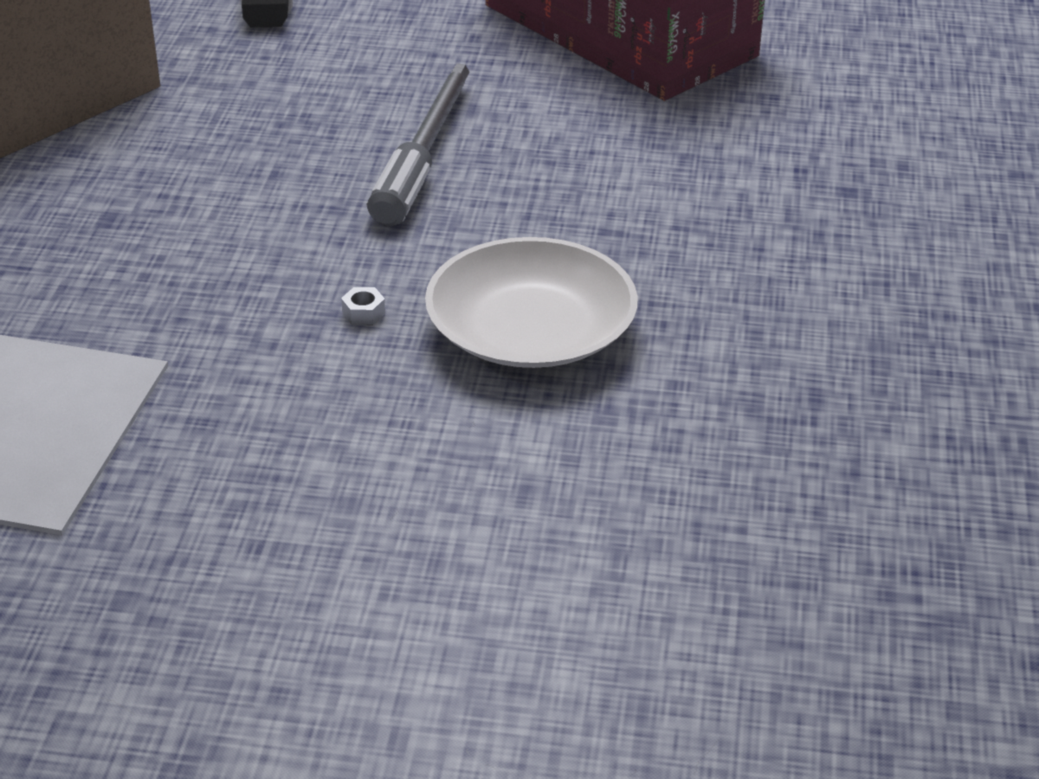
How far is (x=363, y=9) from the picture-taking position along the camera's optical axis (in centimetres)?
101.1

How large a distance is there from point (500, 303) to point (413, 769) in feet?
0.828

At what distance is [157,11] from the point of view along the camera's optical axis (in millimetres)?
1007

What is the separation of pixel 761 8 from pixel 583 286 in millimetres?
236

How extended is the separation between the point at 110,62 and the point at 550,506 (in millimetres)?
365

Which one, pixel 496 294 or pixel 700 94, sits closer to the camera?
pixel 496 294

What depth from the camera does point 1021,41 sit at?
98.8cm

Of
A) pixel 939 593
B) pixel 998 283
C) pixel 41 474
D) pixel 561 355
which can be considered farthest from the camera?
pixel 998 283

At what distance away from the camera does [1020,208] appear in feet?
2.828

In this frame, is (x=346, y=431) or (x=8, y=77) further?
(x=8, y=77)

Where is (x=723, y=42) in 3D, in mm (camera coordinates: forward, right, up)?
(945, 104, 178)

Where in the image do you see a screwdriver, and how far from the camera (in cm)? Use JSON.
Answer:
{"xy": [413, 157], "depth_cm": 85.7}

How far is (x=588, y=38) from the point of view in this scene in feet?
3.147

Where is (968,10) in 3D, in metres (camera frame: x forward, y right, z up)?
(1.015, 0.247, 0.208)

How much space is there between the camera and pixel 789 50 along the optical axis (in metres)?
0.978

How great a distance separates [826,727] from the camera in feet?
2.023

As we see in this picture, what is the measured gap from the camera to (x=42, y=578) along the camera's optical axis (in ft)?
2.193

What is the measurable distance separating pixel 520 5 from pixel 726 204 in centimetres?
20.0
